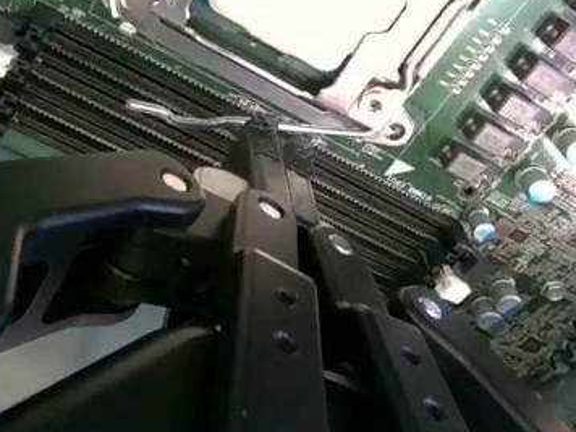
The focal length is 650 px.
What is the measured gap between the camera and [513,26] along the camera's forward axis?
17.2 cm

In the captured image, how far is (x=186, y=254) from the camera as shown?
0.109 m

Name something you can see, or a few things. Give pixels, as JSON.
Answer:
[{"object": "thin wire locking lever", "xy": [183, 120]}]

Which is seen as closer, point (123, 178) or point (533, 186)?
point (123, 178)

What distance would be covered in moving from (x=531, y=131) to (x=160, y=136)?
0.105 meters

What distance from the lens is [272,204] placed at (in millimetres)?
124

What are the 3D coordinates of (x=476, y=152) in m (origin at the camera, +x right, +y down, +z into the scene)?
(0.053, -0.018, 0.190)

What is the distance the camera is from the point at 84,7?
0.162 meters

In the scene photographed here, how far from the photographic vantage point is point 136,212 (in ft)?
0.331

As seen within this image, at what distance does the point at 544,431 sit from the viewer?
0.331 ft

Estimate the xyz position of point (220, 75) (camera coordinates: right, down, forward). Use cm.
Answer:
(-1.8, -3.8, 17.3)

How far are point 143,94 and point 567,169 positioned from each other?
12.5 centimetres

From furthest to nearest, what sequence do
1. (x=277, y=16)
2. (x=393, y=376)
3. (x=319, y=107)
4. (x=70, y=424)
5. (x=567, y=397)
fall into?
(x=567, y=397), (x=319, y=107), (x=277, y=16), (x=393, y=376), (x=70, y=424)

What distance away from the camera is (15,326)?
88 mm

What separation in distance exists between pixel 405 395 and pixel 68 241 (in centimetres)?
5.2

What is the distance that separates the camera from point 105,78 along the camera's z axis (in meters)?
0.171

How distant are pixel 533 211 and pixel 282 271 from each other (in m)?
0.131

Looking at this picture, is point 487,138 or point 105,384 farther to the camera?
point 487,138
